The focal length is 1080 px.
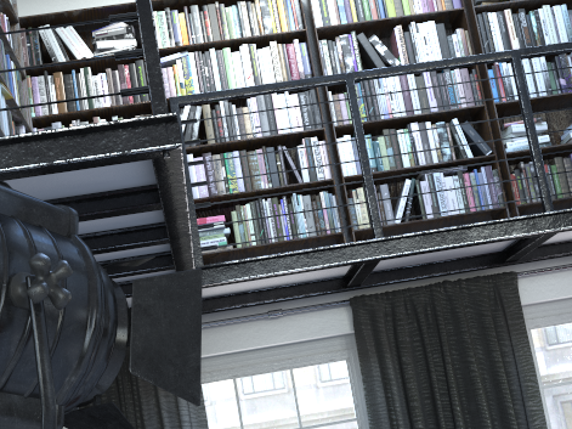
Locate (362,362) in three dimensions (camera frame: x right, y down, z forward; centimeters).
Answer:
(41, 80, 577)

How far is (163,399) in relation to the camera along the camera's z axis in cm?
564

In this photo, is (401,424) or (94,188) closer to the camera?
(94,188)

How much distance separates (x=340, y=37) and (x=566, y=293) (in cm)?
190

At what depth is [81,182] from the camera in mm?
3208

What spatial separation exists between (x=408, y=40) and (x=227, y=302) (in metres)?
1.75

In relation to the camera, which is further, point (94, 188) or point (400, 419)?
point (400, 419)

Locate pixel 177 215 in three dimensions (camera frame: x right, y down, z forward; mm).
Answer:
(-350, 4, 3488)

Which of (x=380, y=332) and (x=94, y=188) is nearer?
(x=94, y=188)

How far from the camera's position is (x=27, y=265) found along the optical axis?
140 cm

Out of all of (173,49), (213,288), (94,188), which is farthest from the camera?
(173,49)

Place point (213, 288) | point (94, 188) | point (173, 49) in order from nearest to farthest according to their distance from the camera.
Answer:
point (94, 188) < point (213, 288) < point (173, 49)

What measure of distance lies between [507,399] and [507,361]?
0.22 metres

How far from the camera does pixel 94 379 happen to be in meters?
1.50

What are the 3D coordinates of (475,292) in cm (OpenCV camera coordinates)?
(103, 42, 586)

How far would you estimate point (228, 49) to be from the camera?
5919 mm

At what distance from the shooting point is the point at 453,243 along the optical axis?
16.6 ft

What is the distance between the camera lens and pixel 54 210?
1.54m

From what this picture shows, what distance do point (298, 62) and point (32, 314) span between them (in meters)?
4.70

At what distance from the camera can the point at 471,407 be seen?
18.8 ft

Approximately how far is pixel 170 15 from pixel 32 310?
4775 mm

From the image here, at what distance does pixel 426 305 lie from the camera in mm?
5831

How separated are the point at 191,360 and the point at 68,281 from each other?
0.24m
